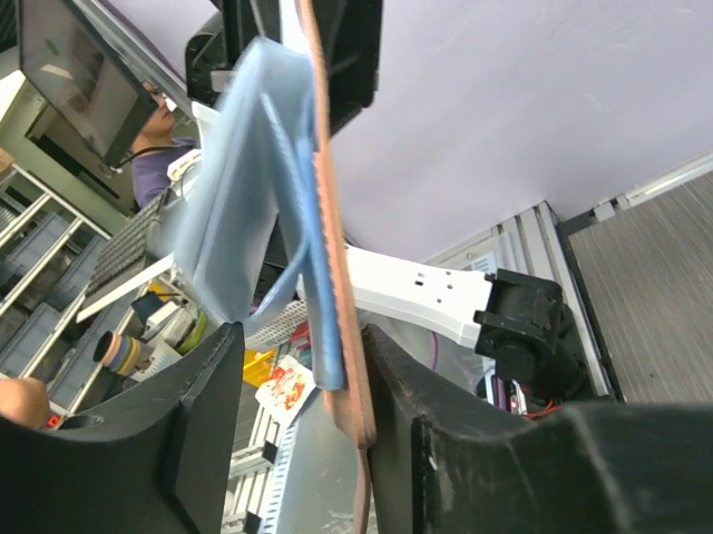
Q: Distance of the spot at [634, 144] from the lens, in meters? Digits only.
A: 0.683
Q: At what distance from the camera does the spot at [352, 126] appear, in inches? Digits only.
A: 27.6
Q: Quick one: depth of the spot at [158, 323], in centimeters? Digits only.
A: 365.2
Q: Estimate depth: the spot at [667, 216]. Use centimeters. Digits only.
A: 59.3
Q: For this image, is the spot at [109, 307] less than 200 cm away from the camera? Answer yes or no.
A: No.
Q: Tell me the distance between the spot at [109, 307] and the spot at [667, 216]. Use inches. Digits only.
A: 156.4
